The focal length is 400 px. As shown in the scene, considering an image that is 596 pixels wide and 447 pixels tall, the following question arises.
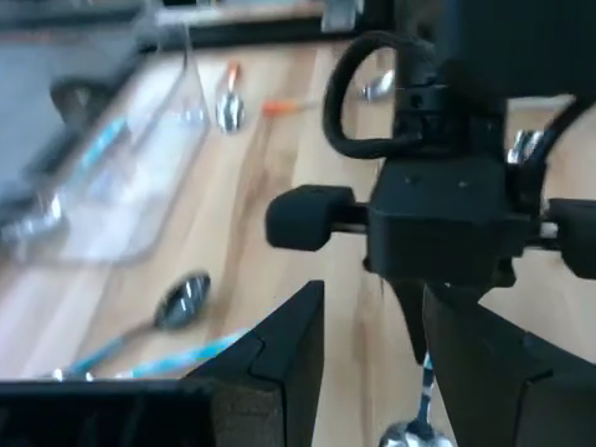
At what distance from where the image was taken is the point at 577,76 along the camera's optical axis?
0.338 ft

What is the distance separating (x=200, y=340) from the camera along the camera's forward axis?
30.4cm

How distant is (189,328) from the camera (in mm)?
313

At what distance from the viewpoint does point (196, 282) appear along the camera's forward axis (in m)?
0.315

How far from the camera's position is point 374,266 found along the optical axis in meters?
0.159

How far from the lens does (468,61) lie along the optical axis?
0.107m

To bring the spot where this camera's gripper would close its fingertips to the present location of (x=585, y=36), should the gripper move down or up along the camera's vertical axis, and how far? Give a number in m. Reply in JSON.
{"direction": "up", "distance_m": 0.070}

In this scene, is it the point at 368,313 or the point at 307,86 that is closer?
the point at 368,313

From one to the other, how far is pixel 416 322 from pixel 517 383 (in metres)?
0.173

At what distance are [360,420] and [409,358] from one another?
5.2 cm

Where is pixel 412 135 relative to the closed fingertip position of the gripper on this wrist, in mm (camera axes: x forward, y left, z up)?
(73, -31, 60)

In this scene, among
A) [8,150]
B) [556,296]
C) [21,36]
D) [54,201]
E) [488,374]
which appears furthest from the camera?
[21,36]

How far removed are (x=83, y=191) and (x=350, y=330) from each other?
327mm

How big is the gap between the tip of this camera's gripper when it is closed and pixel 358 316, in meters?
0.195

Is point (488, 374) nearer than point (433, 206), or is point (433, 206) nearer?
point (488, 374)

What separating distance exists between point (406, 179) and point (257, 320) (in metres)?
0.190

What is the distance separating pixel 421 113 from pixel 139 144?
0.399m

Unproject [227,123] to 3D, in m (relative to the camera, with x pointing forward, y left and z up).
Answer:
(0.492, 0.082, 0.119)

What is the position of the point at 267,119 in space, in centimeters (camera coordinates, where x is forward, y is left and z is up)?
(49.3, 3.5, 12.5)

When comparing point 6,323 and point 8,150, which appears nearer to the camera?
point 6,323

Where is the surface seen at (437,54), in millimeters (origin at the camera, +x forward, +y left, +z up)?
(116, -42, 50)

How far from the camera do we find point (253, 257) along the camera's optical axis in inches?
13.75

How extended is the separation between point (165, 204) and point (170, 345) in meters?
0.159

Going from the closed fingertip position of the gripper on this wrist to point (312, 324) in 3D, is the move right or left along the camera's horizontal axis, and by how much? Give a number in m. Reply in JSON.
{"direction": "left", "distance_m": 0.018}

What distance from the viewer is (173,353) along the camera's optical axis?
0.987ft

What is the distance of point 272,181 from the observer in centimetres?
41.4

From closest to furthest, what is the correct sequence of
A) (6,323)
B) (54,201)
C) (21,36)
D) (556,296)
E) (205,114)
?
(556,296) < (6,323) < (54,201) < (205,114) < (21,36)
